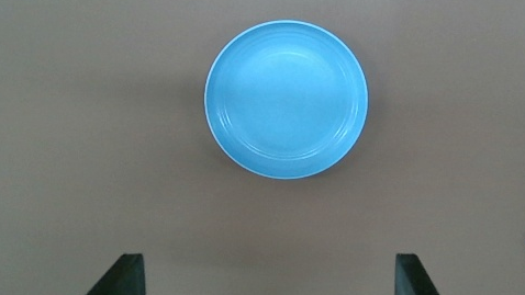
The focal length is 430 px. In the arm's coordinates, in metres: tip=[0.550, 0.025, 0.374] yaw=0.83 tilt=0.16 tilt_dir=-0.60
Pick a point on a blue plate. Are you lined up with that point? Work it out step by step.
Blue plate: at (285, 100)
Going straight down, the gripper lands at: (281, 78)
Offset right in the picture ≈ 0.003 m
Offset up in the picture ≈ -0.028 m
Picture right, in the arm's axes = (cos(yaw), sin(yaw)) = (cos(0.83), sin(0.83)) = (0.675, 0.738)
Picture up, in the arm's axes = (-sin(yaw), cos(yaw)) = (-0.738, 0.675)
Move = offset right × picture right + offset up × picture up = 0.003 × (0.675, 0.738) + (-0.028) × (-0.738, 0.675) = (0.023, -0.017) m
New position = tip + move = (0.550, 0.025) + (0.023, -0.017) = (0.573, 0.008) m
Distance to move = √(0.023² + (-0.017)²) = 0.029 m
Lined up (within 0.02 m)? 0.029 ≥ 0.02, so no
